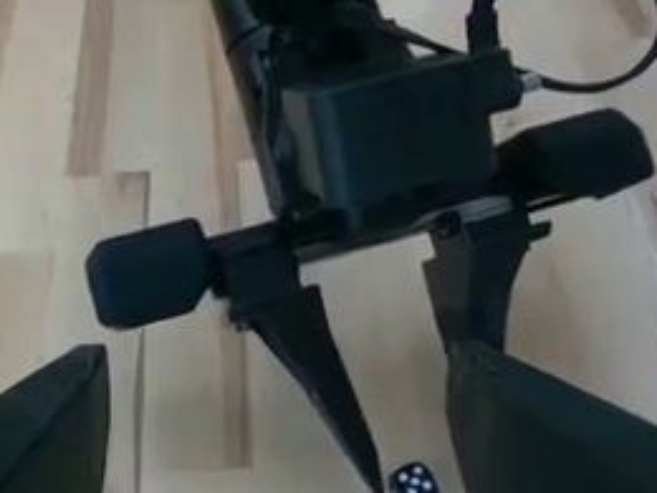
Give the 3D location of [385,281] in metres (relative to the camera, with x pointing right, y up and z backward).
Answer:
(0.023, -0.015, -0.361)

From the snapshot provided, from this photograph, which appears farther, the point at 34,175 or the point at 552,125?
the point at 34,175

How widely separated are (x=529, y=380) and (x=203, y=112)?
0.345 m

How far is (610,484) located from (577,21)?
0.420 meters

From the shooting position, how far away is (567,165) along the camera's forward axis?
0.277 m

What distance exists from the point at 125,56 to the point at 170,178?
0.315 feet

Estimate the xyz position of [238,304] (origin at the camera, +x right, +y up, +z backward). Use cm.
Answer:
(-2.9, -1.8, -25.6)

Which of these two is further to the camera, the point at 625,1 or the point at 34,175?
the point at 625,1

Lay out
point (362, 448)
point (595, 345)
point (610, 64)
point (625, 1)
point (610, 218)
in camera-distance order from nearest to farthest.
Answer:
point (362, 448)
point (595, 345)
point (610, 218)
point (610, 64)
point (625, 1)

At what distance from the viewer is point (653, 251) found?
1.214 feet

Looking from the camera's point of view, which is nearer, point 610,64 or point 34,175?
point 34,175

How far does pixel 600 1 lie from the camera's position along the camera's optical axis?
467 mm

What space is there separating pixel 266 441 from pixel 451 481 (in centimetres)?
6.9

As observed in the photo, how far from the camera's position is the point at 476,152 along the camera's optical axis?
219 mm

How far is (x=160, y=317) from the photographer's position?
0.250 metres

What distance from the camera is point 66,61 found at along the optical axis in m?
0.445

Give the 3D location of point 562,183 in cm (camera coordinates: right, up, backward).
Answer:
(7.4, 2.1, -27.6)

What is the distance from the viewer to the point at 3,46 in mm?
453

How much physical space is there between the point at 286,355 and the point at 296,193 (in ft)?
0.171

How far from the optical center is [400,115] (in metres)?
0.215

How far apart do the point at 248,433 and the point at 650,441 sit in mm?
251

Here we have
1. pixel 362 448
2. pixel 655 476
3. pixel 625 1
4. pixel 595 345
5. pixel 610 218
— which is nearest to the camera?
pixel 655 476

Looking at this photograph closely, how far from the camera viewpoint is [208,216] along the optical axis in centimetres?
38.1
